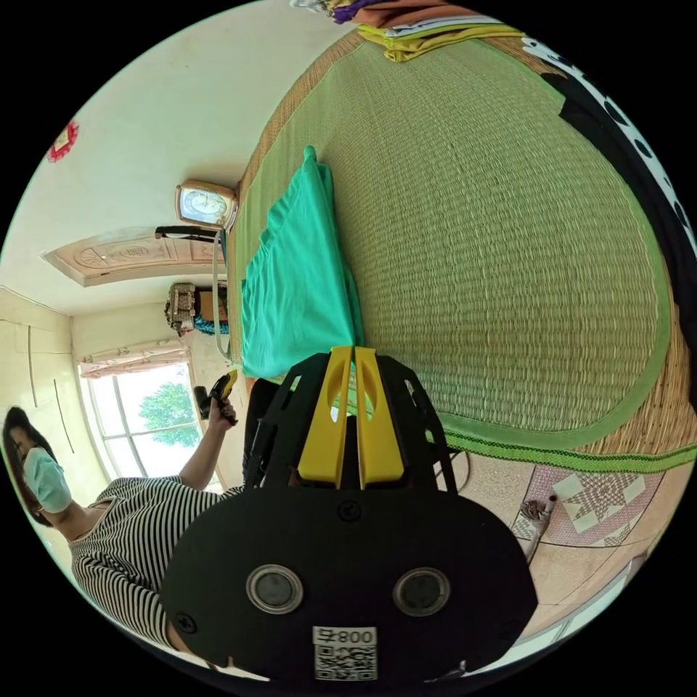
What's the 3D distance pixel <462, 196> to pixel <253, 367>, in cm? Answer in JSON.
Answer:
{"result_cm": 64.0}
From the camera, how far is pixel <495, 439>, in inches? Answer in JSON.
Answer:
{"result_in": 4.8}
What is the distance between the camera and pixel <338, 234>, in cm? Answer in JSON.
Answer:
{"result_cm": 24.3}
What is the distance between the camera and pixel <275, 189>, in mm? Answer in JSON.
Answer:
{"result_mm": 419}
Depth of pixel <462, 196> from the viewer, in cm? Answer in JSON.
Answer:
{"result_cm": 12.0}
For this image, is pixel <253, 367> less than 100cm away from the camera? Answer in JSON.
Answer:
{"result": true}
